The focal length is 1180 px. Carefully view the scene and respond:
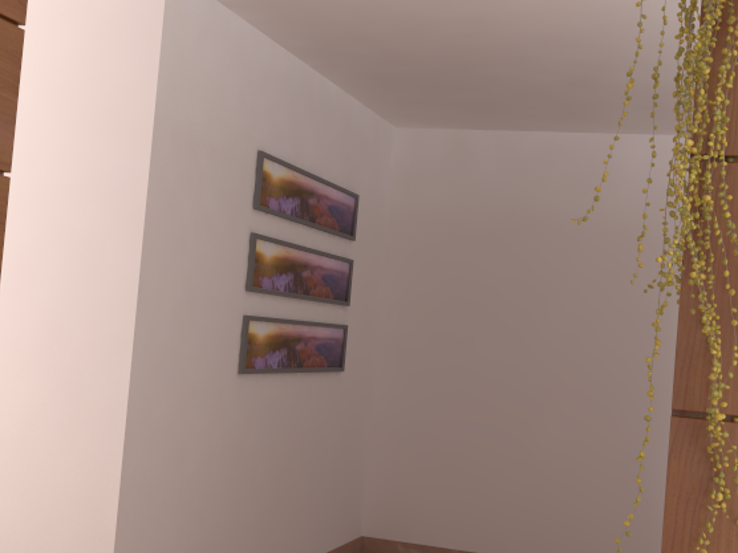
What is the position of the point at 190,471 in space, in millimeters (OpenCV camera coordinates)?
(-693, 757, 4541)

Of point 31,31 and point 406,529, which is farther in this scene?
point 406,529

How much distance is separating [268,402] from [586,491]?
2126 millimetres

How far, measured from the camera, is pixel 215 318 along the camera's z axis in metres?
4.67

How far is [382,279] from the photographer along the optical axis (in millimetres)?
6906

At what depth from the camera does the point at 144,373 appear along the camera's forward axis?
13.5 ft

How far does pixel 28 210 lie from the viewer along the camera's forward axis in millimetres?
4185

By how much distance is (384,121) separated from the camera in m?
6.71

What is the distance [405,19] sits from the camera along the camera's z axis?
4.55m

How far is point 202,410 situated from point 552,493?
2645mm

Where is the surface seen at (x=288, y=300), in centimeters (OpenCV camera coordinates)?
(-37, 11, 544)

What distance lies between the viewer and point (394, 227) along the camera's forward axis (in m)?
6.91

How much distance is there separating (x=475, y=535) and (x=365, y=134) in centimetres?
233

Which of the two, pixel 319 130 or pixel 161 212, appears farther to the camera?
pixel 319 130

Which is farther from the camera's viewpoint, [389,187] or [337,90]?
[389,187]

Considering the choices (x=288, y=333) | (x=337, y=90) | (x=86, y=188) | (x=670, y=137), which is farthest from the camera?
(x=670, y=137)

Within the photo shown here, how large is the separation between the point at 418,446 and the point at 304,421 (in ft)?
3.98

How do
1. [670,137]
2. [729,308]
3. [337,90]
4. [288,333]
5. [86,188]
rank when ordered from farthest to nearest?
[670,137] > [337,90] > [288,333] > [86,188] > [729,308]

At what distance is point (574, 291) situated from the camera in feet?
21.6

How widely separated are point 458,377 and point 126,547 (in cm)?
301

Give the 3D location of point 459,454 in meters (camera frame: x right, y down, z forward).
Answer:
(0.51, 1.01, 6.71)

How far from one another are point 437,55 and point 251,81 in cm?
83

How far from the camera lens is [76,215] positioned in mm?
4129
